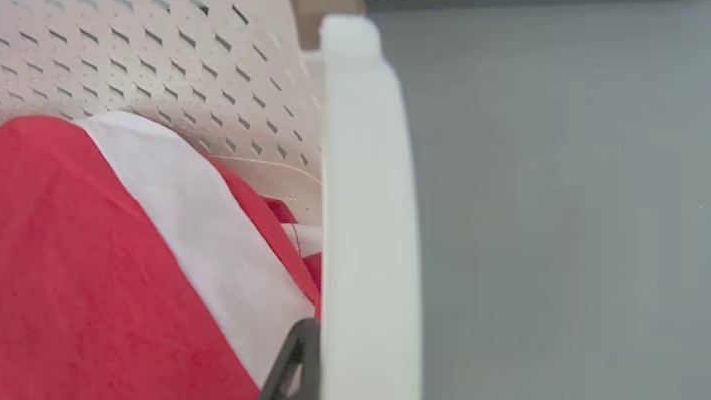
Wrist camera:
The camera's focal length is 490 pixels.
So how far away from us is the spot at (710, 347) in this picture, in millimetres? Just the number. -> 183
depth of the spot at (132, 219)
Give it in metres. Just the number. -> 0.156
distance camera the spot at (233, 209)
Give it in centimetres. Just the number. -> 16.6
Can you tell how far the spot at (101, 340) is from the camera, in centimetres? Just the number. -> 14.2
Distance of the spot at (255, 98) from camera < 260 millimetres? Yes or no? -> yes
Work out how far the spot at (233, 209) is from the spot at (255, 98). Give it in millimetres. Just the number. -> 38
